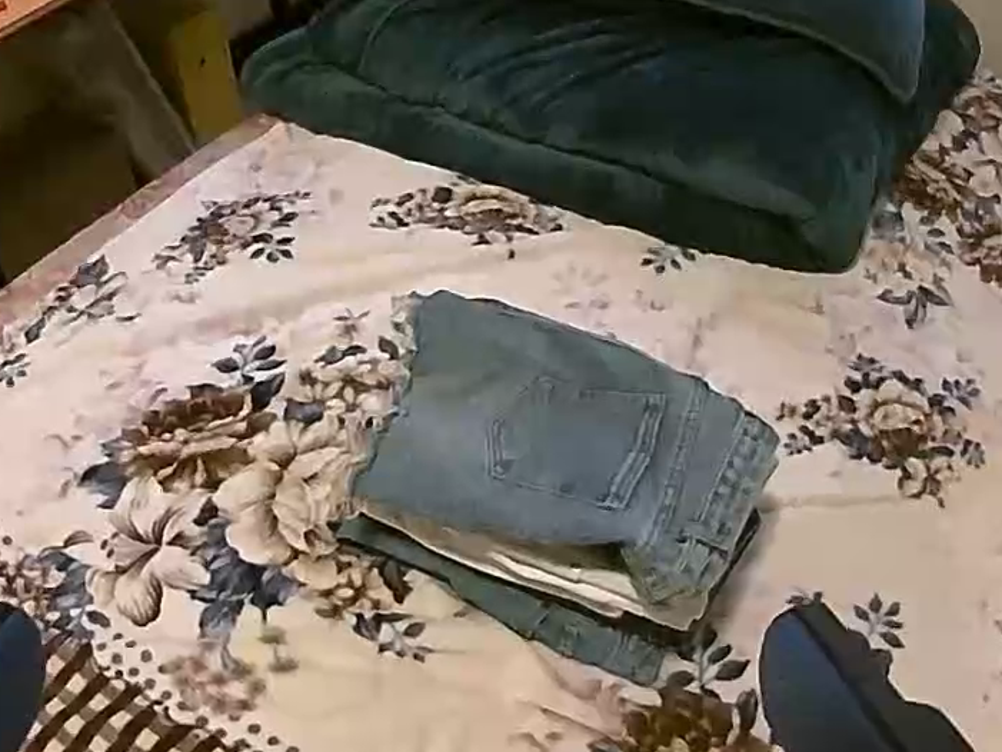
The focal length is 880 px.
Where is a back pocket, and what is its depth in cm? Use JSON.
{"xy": [569, 441], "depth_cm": 67.0}
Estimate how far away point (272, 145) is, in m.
1.270
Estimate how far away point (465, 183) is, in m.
1.135
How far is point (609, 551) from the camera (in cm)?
60.0
